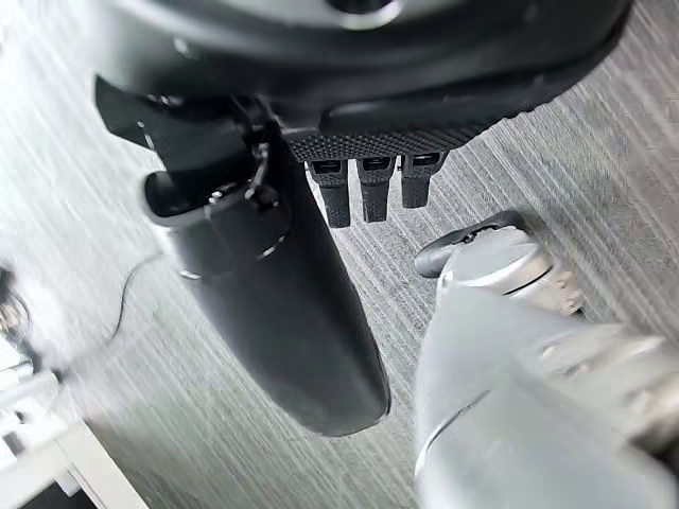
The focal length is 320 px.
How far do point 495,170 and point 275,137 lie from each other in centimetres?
58.3

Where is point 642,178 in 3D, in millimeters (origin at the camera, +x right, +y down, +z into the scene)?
(478, -133, 492)

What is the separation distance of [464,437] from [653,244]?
22.03 inches

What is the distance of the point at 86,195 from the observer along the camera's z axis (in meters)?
0.879

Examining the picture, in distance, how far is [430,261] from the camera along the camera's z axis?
57.3 cm

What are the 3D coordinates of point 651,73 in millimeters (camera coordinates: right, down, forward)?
(473, -285, 465)

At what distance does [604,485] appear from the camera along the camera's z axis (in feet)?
0.405

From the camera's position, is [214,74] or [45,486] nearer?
[214,74]

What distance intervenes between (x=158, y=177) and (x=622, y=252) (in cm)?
67.6

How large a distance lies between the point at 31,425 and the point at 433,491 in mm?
1503

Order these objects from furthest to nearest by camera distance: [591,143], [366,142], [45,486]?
[45,486] → [591,143] → [366,142]

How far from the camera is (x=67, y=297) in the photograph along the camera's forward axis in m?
1.016

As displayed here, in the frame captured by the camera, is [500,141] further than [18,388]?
No

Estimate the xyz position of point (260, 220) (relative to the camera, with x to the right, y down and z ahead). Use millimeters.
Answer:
(-15, -9, 63)

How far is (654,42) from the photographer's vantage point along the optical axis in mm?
457

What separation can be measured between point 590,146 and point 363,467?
777mm

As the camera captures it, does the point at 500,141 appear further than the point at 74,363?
No

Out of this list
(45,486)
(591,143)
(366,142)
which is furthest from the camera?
(45,486)

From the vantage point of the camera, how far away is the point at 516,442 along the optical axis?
0.157m

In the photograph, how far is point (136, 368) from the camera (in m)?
0.944

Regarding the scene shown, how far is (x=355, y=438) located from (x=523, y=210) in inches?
23.46

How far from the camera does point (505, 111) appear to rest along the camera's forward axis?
0.199 ft

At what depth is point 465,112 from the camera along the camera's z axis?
6.0 cm
